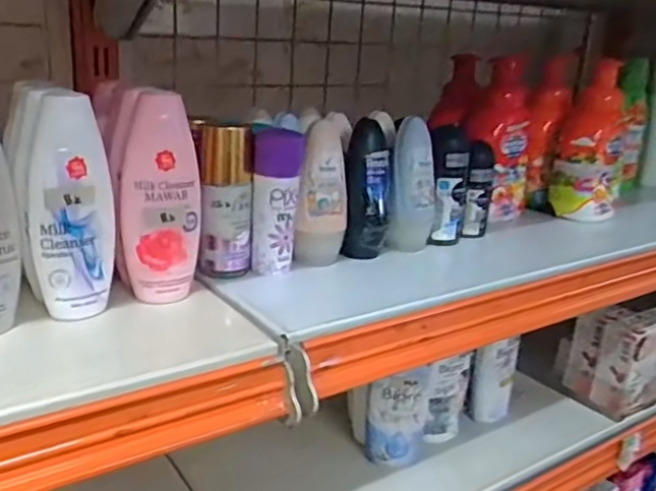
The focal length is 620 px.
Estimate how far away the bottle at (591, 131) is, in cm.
64.6
